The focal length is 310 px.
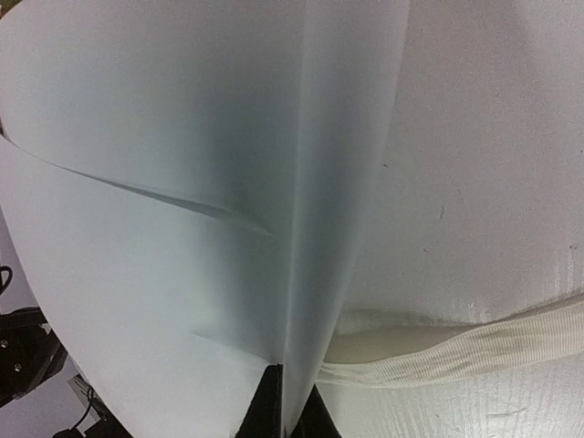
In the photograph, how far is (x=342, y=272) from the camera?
0.110 m

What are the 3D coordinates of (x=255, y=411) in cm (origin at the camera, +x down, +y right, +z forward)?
(4.9, -0.8, 7.1)

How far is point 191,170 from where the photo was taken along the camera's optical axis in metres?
0.133

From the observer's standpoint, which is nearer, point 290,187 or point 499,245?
point 499,245

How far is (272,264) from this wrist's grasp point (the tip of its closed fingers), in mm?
46

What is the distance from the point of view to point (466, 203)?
0.264ft

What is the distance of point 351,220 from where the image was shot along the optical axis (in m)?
0.102

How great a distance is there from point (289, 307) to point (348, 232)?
0.044 metres

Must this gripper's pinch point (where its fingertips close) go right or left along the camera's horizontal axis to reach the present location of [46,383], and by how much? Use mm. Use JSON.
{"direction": "left", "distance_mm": 518}

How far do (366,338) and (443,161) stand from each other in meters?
0.072

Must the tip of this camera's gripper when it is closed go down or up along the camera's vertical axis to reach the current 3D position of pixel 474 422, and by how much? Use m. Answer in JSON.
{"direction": "down", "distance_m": 0.036}

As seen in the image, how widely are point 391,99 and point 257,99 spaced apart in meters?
0.048

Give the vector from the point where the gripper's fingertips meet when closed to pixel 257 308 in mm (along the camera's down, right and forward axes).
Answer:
(-11, -15, 43)

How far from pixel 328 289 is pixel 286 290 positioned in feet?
0.063

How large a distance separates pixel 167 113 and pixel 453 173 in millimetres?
119

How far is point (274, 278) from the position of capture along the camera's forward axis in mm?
127

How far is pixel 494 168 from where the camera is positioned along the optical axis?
73mm

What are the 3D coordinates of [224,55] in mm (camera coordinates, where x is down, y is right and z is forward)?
(-62, -23, 107)

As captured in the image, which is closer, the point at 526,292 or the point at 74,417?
the point at 526,292

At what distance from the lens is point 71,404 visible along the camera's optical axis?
0.509m

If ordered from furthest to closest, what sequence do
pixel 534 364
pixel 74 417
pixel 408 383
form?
pixel 74 417 > pixel 408 383 > pixel 534 364

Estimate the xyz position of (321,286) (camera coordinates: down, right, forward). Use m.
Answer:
(0.025, 0.014, 0.116)

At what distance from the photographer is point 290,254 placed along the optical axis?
119 mm

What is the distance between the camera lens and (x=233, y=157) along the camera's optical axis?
12.0 centimetres

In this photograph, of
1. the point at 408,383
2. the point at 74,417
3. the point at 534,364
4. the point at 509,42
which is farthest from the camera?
the point at 74,417

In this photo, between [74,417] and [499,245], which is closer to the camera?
[499,245]
